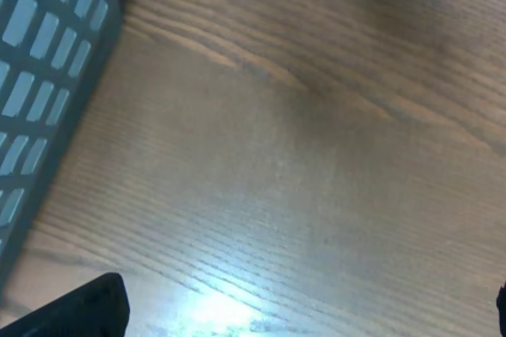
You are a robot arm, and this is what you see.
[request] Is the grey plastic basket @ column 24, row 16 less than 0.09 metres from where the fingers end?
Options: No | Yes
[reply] No
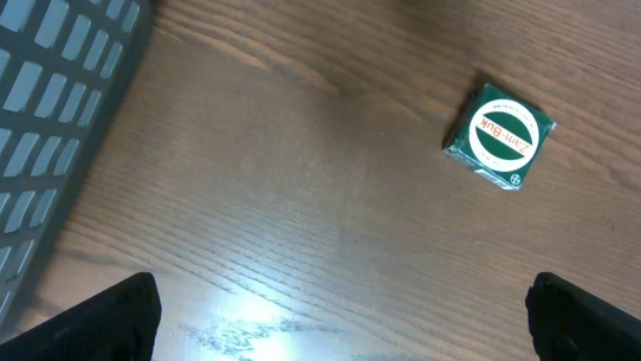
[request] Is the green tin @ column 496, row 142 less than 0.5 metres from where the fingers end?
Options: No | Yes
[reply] Yes
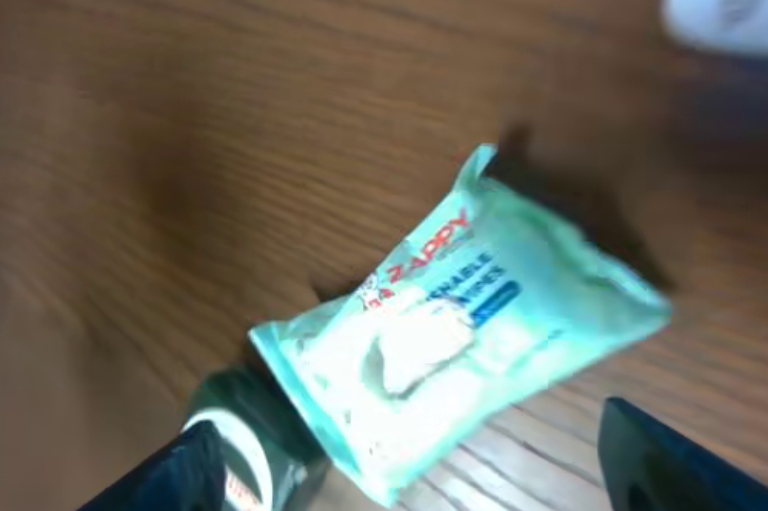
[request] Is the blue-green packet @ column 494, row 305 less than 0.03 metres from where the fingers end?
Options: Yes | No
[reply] No
